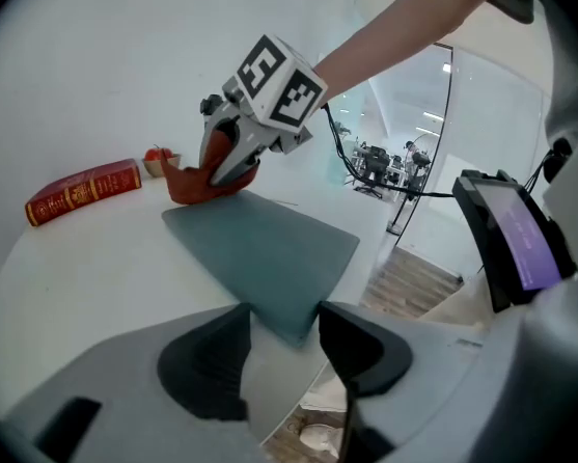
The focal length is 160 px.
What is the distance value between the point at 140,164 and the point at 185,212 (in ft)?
1.22

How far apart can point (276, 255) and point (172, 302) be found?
104 millimetres

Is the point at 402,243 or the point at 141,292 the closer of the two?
the point at 141,292

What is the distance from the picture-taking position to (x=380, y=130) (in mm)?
3496

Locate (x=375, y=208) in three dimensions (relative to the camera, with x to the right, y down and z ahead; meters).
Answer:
(0.216, -0.058, 0.366)

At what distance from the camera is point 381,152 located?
2771 millimetres

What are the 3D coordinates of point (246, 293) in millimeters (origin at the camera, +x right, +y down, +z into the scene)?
(-33, 49, 117)

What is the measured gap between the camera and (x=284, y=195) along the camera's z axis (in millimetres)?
331

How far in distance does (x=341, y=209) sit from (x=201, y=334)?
315mm

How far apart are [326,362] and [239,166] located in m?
0.23

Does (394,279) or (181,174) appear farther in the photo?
(394,279)

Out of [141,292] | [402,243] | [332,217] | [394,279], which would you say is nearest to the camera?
[141,292]

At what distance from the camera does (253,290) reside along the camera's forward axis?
121 mm

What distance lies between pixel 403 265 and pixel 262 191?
196.3cm

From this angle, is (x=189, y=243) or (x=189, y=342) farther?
(x=189, y=243)

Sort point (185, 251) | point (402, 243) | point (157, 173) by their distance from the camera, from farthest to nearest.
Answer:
1. point (402, 243)
2. point (157, 173)
3. point (185, 251)

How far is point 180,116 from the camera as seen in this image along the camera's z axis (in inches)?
14.47

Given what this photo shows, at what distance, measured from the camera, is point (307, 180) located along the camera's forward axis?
0.47 m

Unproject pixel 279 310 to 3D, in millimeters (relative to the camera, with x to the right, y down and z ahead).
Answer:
(-6, 59, 109)

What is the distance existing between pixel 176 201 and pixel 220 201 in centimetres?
6.8

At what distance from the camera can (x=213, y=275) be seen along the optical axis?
12.8 cm

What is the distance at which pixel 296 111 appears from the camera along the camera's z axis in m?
0.14

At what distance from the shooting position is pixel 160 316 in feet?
0.29
